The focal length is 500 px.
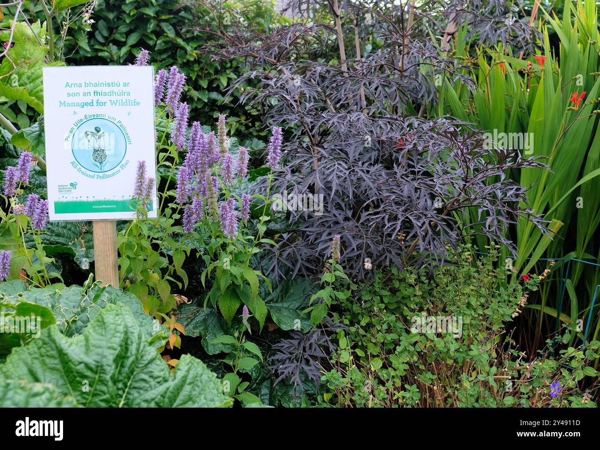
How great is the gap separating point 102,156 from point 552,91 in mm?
2436

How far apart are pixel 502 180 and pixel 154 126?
5.16ft

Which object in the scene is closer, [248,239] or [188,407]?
[188,407]

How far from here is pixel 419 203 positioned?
7.23 feet

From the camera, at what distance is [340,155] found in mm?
2413

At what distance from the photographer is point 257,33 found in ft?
11.5

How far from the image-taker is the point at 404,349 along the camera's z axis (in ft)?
7.53

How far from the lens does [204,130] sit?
12.6 feet

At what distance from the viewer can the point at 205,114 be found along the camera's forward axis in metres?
4.47

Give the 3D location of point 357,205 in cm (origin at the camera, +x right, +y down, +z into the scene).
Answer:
(30, -10, 262)

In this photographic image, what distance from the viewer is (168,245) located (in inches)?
86.5

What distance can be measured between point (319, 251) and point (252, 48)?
50.6 inches

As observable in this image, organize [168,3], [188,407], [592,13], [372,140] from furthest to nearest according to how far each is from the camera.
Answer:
1. [168,3]
2. [592,13]
3. [372,140]
4. [188,407]

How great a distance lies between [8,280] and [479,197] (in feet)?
6.34

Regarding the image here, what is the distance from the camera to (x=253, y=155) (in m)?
4.05

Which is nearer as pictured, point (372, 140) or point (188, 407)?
point (188, 407)

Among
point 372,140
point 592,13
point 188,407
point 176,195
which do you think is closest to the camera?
point 188,407

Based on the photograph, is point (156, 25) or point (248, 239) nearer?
point (248, 239)

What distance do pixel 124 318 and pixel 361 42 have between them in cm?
323

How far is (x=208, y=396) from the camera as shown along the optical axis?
4.33 feet

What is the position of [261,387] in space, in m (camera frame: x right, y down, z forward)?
(-0.18, 0.77, 2.39)

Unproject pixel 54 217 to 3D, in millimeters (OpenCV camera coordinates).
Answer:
(-999, -31, 2045)

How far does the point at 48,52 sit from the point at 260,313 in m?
2.20
